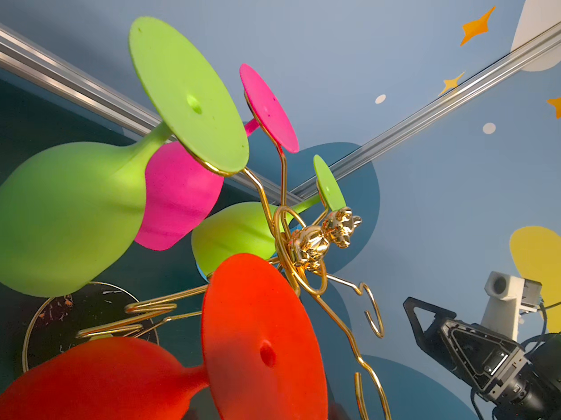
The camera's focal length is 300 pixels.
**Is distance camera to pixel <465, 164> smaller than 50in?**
yes

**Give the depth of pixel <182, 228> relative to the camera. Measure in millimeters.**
approximately 284mm

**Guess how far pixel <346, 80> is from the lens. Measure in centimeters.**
approximately 64.1cm

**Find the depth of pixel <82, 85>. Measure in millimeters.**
approximately 396mm

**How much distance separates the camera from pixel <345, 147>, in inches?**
approximately 34.0in

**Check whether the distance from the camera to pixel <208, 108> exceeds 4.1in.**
yes

